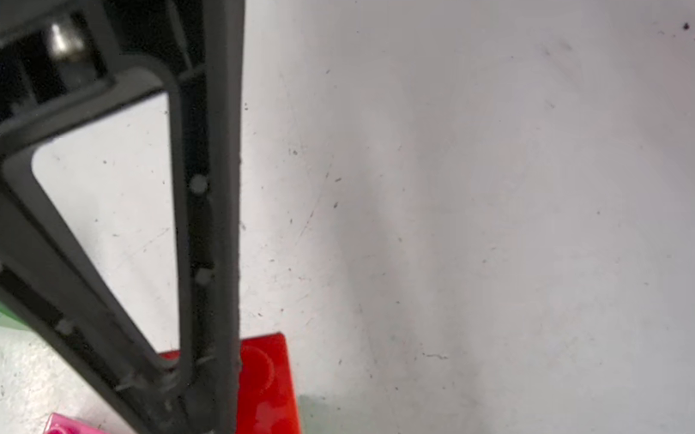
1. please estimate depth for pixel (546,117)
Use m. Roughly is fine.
0.26 metres.
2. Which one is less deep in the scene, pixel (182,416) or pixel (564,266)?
Pixel (182,416).
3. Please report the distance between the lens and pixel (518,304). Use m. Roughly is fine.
0.22 metres.
